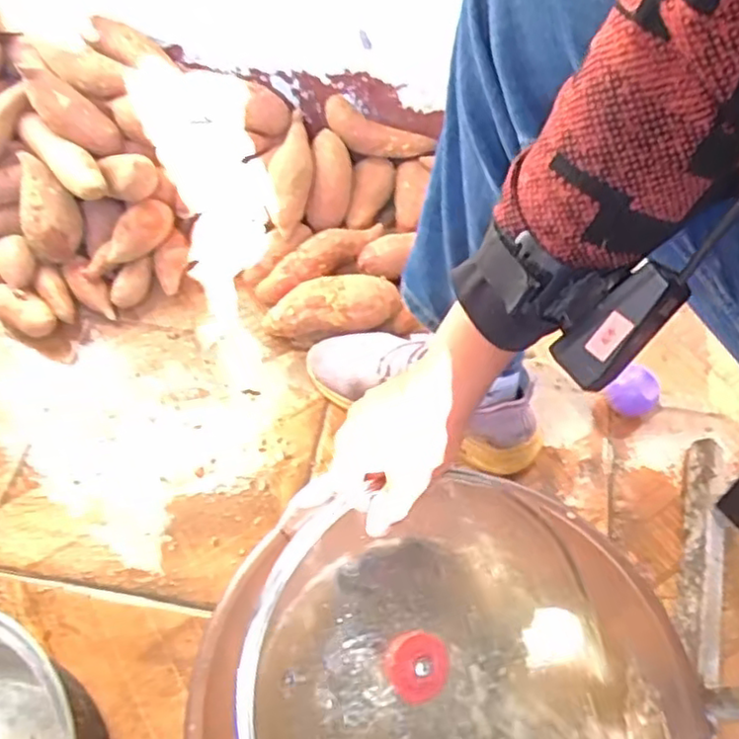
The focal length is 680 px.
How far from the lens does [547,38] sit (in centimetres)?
38.2

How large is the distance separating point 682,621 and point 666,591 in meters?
0.033

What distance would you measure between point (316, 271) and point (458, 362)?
17.47 inches

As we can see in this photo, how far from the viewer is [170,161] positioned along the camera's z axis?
0.844 meters

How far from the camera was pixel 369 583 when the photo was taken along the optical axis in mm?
582

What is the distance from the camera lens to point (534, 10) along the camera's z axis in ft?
1.256

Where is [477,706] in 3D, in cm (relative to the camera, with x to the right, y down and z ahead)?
(7.9, 24.6, 49.8)

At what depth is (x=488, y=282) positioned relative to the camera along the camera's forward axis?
0.364 metres

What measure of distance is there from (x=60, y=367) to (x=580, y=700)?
0.640 meters

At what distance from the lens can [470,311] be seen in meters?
0.376

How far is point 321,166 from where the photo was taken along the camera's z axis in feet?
2.699

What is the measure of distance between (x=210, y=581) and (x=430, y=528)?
222 mm

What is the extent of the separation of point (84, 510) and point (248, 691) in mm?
334

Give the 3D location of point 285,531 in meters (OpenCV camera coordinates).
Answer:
(-0.065, 0.124, 0.525)

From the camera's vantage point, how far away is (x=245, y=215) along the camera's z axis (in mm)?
855

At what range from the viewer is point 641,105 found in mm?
294

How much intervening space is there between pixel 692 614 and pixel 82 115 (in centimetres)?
82.3

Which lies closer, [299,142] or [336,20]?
[336,20]

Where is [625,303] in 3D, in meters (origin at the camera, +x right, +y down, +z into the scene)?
(0.128, -0.033, 0.341)

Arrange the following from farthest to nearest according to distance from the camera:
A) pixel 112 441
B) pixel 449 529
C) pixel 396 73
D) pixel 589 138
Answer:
pixel 396 73 → pixel 112 441 → pixel 449 529 → pixel 589 138

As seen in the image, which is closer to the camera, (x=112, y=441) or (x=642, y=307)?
(x=642, y=307)

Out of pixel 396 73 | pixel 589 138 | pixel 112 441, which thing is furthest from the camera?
pixel 396 73

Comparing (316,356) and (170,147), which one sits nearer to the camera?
(316,356)
